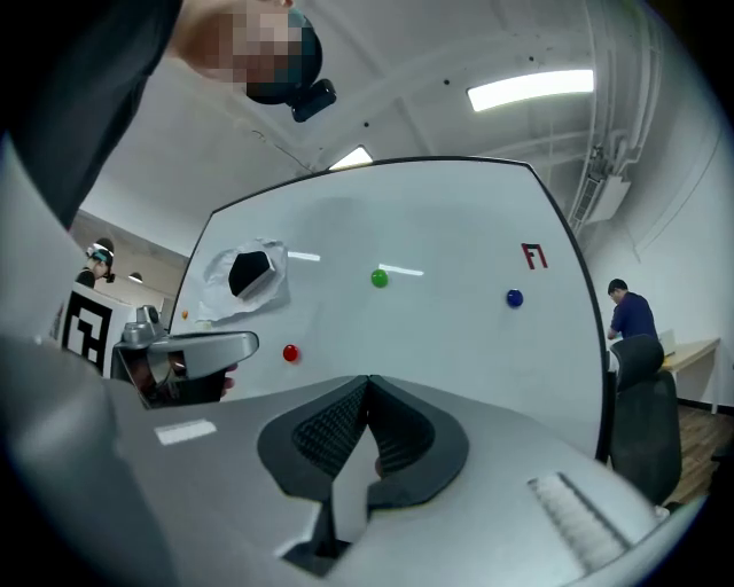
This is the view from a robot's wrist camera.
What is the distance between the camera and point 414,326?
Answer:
Around 26 centimetres
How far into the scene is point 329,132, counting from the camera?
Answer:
Around 176 centimetres
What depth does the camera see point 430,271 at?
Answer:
Around 29 centimetres
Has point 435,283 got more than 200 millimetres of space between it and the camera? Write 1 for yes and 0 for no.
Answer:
1
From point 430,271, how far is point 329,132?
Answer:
Around 258 centimetres
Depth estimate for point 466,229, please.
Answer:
Around 30 centimetres
